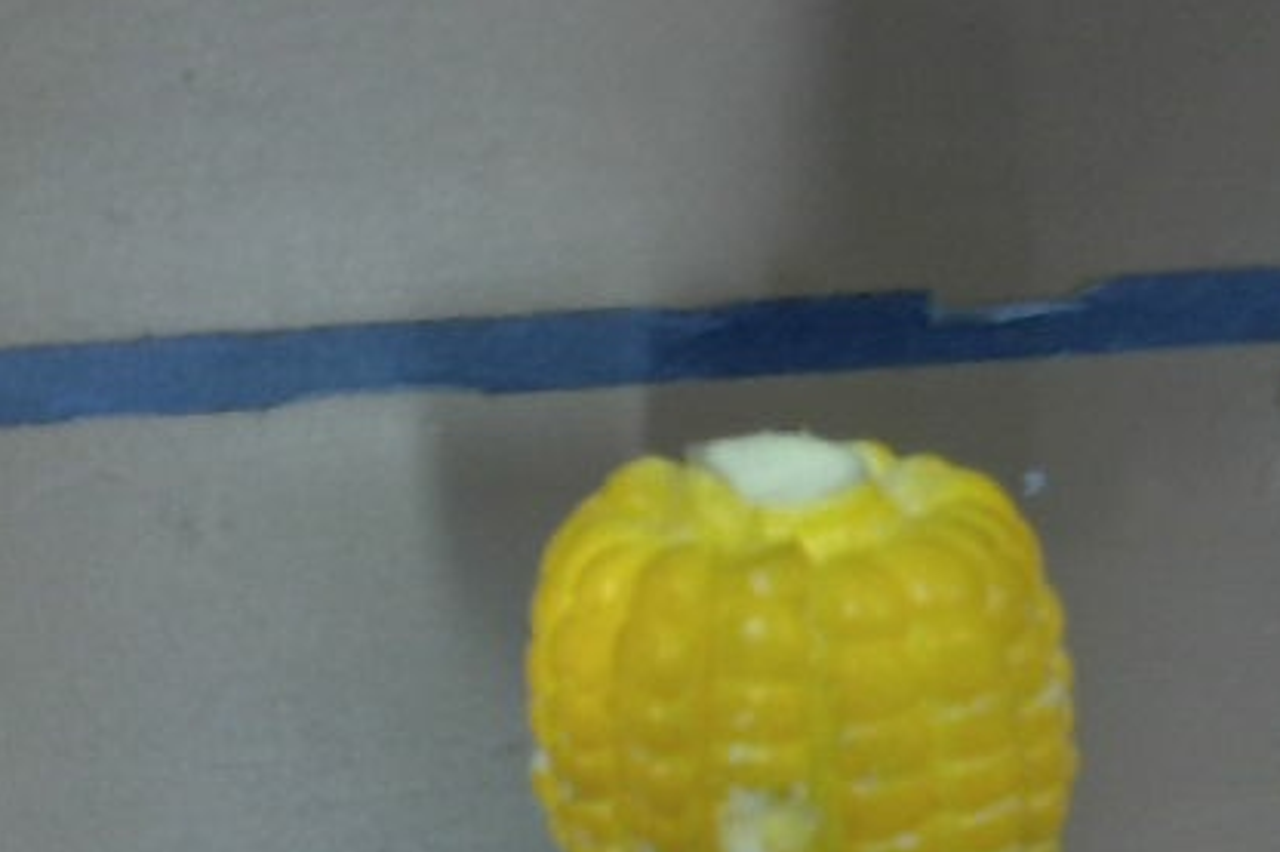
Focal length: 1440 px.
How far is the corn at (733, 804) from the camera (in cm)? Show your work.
Real size: about 4.9 cm
Opposite edges: (543, 804), (1066, 804)
Apparent size = 1066 - 543 = 523 px
Distance = focal length * real size / apparent size = 1440 * 4.9 / 523 = 13.5 cm
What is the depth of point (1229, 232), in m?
0.19
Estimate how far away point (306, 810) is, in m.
0.21
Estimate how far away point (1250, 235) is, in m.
0.19
